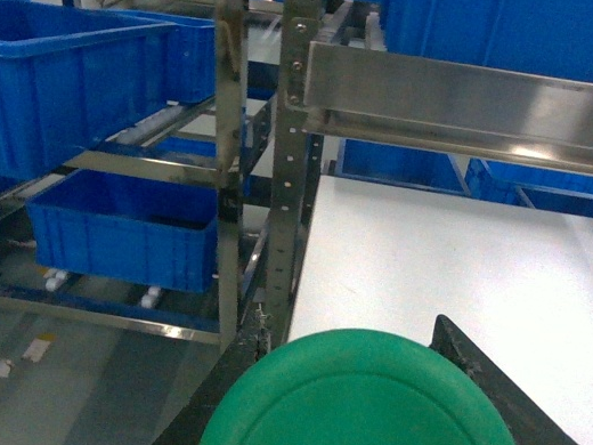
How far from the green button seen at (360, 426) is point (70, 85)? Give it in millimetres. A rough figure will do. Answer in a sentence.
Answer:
The straight-line distance between point (70, 85) and the green button seen at (360, 426) is 686 millimetres.
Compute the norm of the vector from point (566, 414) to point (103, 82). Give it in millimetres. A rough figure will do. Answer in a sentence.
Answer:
The distance separating point (566, 414) and point (103, 82) is roughly 739 millimetres.
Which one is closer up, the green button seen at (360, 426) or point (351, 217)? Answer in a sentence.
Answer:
Between the green button seen at (360, 426) and point (351, 217), the one closer to the camera is the green button seen at (360, 426).
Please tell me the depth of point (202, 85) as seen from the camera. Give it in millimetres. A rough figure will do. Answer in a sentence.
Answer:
The camera is separated from point (202, 85) by 1070 millimetres.
